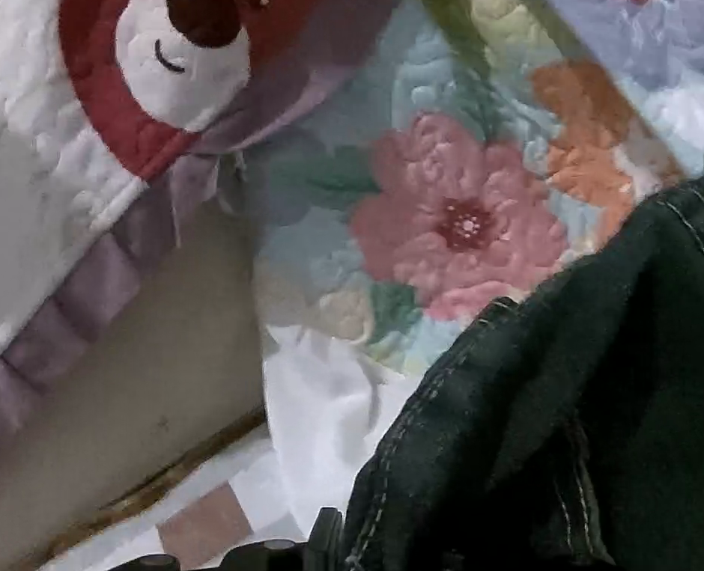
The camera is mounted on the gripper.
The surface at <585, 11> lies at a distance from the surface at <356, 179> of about 19.2 cm.
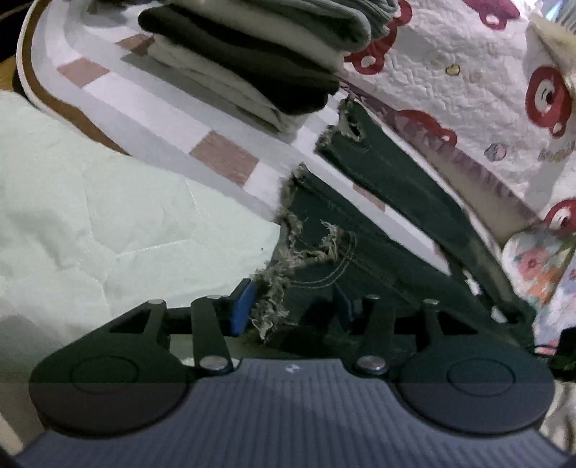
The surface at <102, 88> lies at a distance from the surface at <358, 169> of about 38.3 cm.
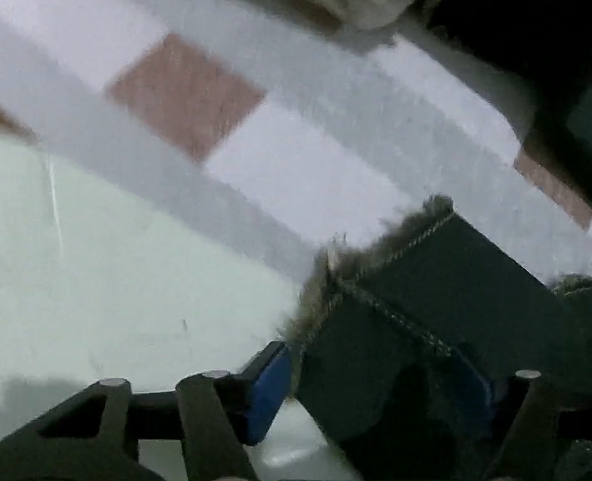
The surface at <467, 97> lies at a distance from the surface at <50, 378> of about 27.6 cm.
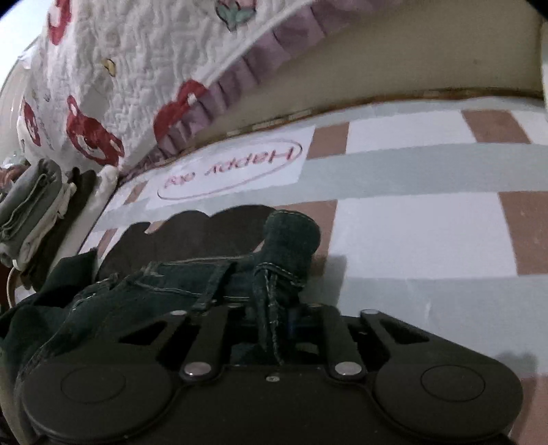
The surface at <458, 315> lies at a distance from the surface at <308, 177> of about 18.0 cm.
